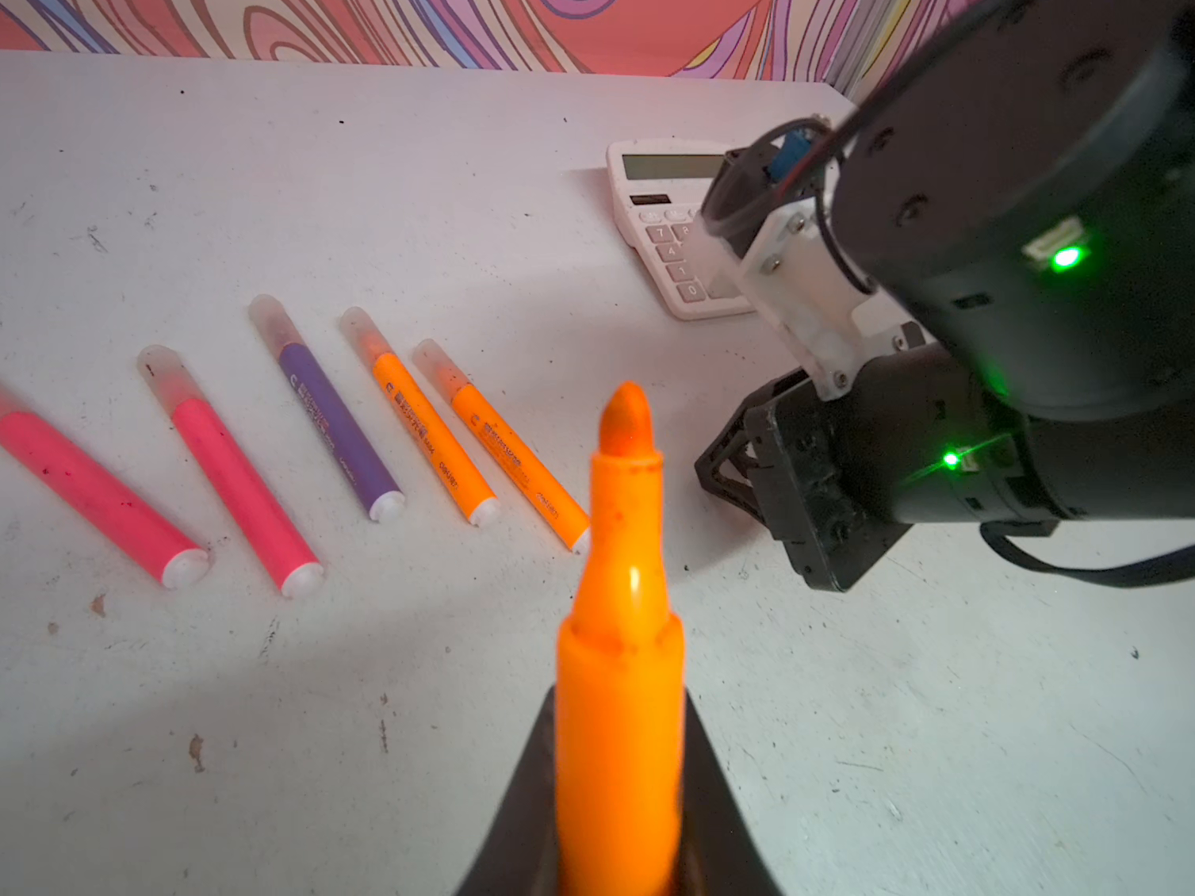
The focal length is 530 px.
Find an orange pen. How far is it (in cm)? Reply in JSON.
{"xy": [626, 868], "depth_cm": 6.1}
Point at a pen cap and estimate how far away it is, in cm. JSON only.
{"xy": [277, 330], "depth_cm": 26.7}
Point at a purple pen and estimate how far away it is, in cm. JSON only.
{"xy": [372, 481], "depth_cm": 22.6}
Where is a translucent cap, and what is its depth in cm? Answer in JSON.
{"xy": [160, 366], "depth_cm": 23.9}
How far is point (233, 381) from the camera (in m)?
0.252
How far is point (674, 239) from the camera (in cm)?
38.0
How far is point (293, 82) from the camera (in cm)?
42.0
